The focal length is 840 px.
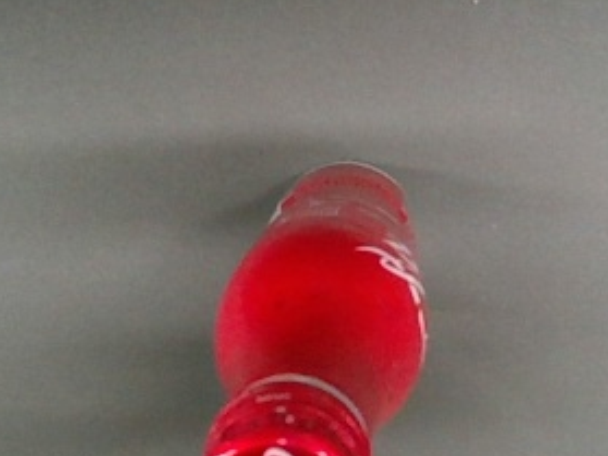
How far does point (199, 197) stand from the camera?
312mm

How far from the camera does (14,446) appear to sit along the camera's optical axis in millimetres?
341

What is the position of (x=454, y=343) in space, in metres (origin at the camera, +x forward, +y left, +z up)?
(0.315, -0.057, -0.043)

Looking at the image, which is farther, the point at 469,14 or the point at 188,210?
the point at 188,210

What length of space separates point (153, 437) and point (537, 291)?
15.7cm

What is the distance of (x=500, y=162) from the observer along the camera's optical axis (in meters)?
0.298

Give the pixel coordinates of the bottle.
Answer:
(321, 321)

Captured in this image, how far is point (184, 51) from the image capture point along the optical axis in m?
0.300

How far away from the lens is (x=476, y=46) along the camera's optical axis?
290 millimetres

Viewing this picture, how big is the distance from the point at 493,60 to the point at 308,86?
66mm

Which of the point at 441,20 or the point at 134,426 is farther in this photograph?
the point at 134,426

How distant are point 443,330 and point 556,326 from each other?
4.3cm

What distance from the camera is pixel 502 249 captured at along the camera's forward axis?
0.305m

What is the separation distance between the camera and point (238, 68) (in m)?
0.300

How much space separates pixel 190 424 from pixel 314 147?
0.118 m

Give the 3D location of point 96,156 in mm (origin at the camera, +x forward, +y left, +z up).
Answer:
(312, 74, 26)

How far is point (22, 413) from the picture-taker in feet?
1.107

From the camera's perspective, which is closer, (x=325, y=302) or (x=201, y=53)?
(x=325, y=302)
